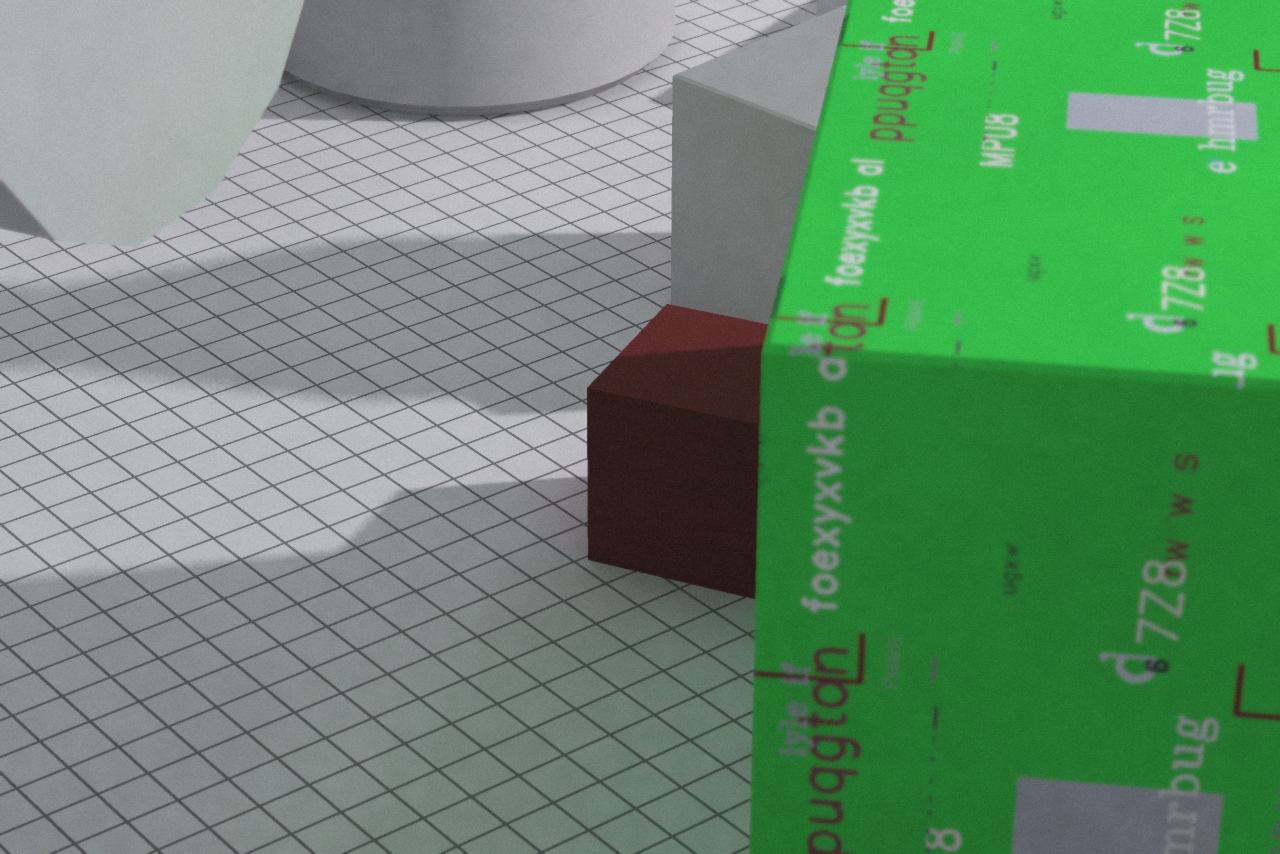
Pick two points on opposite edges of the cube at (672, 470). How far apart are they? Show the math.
Physical span ≈ 5.1 cm
Edges: (667, 578), (680, 307)
Span in pixels = sqrt((680 - 667)^2 + (578 - 307)^2) = 271 px
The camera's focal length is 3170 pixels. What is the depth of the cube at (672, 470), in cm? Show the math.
Distance from the camera = focal length * physical span / span in pixels = 3170 * 5.1 / 271 = 59.7 cm
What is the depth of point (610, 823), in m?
0.50
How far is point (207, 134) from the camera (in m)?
0.38
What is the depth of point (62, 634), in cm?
55.1
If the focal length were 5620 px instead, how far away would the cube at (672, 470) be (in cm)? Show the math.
Distance from the camera = focal length * physical span / span in pixels = 5620 * 5.1 / 271 = 105.8 cm
